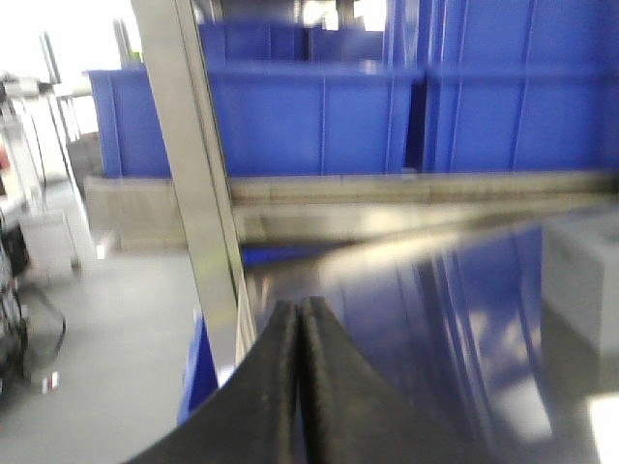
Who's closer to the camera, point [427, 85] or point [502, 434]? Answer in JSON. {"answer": "point [502, 434]"}
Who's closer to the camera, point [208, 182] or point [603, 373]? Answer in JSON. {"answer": "point [603, 373]"}
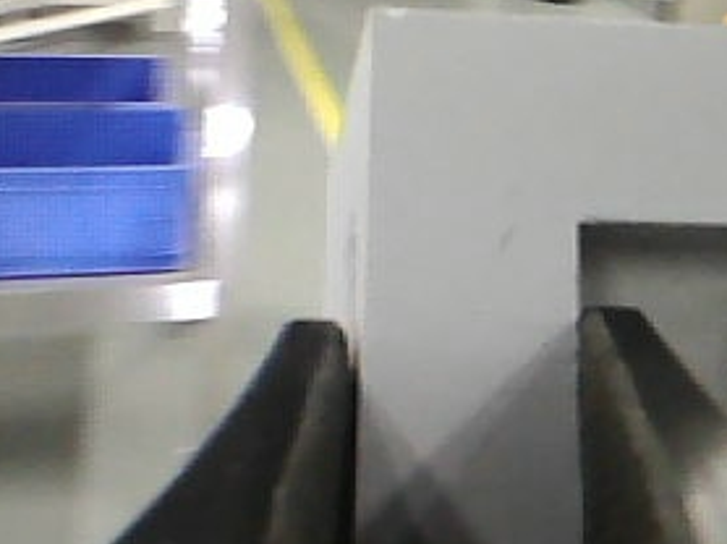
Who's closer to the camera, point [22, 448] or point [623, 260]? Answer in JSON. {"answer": "point [623, 260]"}
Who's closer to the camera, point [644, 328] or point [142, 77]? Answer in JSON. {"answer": "point [644, 328]"}
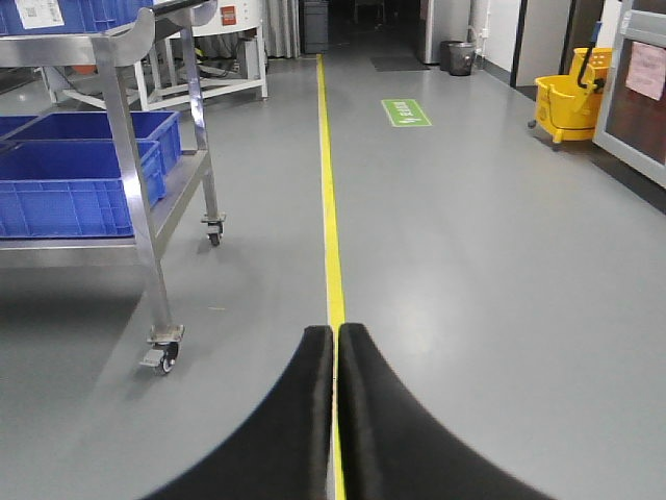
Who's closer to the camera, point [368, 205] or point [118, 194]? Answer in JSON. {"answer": "point [118, 194]"}
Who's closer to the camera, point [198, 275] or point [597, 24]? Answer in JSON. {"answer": "point [198, 275]"}
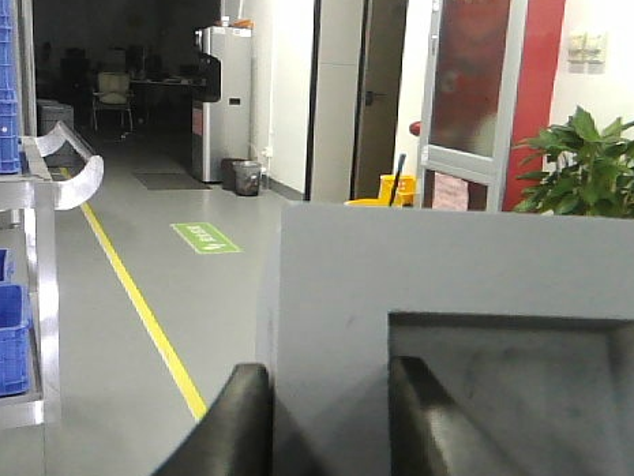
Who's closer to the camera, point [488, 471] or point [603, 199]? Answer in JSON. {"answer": "point [488, 471]"}
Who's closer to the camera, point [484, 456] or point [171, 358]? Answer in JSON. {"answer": "point [484, 456]"}
